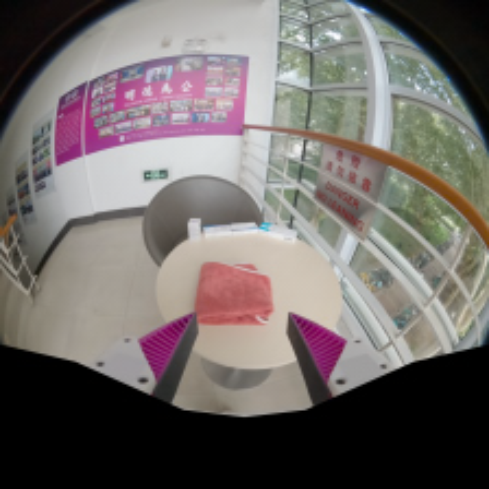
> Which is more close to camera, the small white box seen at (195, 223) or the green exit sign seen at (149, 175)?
The small white box
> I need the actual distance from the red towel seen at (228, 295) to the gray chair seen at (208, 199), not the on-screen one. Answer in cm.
Approx. 97.5 centimetres
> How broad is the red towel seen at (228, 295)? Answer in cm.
Approx. 19.0 centimetres
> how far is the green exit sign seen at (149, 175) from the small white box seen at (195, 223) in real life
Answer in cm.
Approx. 196.9 centimetres
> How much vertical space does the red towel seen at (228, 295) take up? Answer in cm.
Approx. 5.5 centimetres
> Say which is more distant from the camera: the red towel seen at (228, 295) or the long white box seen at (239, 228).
The long white box
